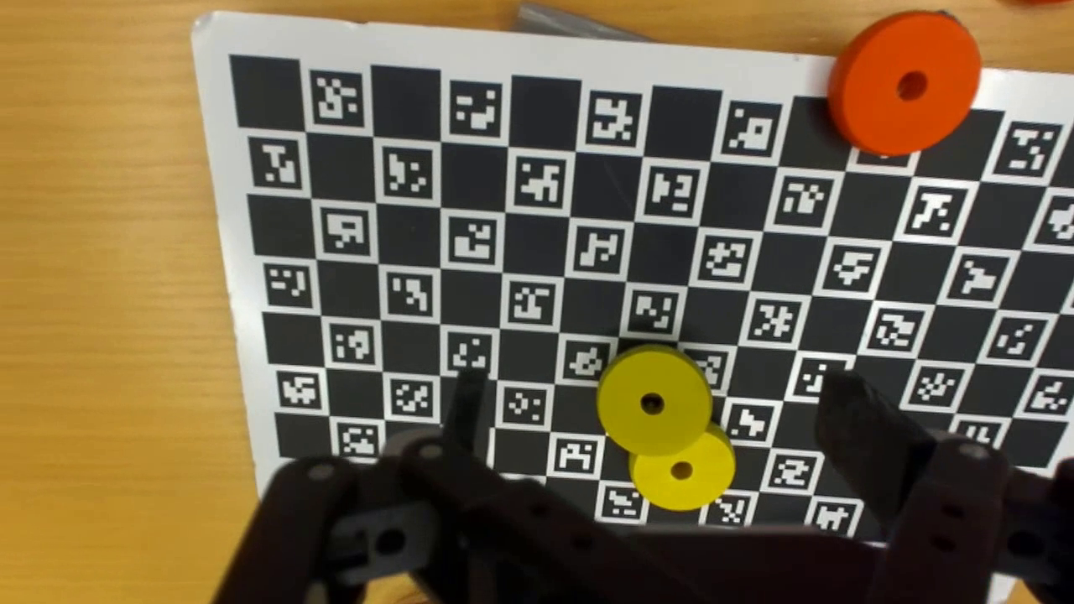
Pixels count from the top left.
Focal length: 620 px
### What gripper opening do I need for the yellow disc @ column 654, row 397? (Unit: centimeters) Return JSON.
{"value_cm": 3.7}

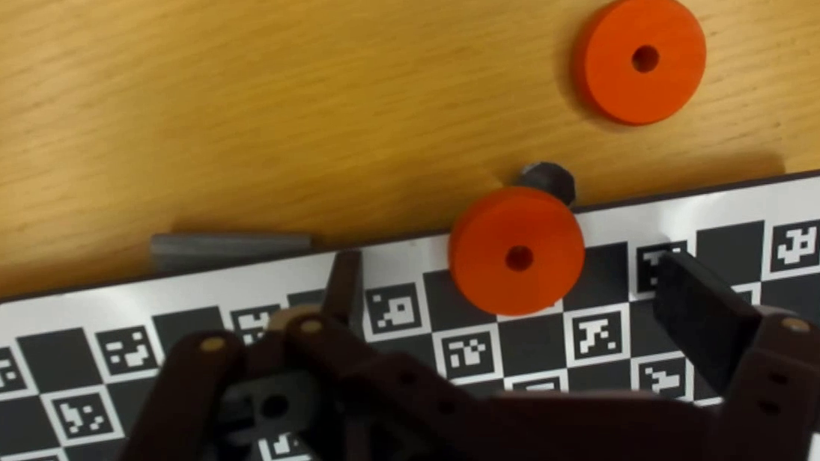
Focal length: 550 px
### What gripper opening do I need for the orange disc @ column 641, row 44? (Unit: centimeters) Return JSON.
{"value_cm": 3.7}

